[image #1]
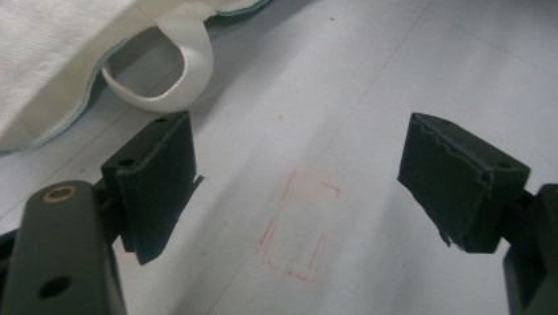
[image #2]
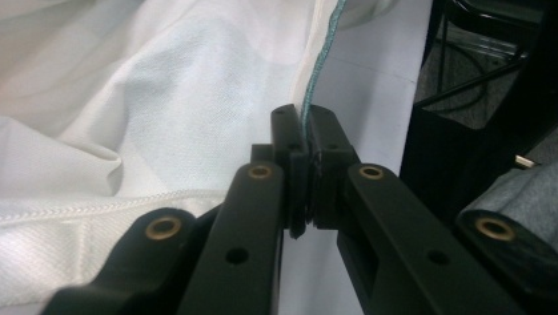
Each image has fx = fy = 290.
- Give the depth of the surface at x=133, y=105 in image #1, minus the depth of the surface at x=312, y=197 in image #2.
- 5.7 cm
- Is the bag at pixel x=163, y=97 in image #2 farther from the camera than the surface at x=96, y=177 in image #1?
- Yes
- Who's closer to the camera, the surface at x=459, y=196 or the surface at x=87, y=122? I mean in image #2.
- The surface at x=87, y=122
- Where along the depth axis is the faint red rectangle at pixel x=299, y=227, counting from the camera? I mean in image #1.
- Approximately 12.9 cm
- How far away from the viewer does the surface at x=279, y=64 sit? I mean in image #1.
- Approximately 16.8 cm
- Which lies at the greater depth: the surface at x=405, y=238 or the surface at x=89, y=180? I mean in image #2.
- The surface at x=89, y=180
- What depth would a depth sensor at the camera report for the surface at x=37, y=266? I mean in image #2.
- Approximately 11.1 cm
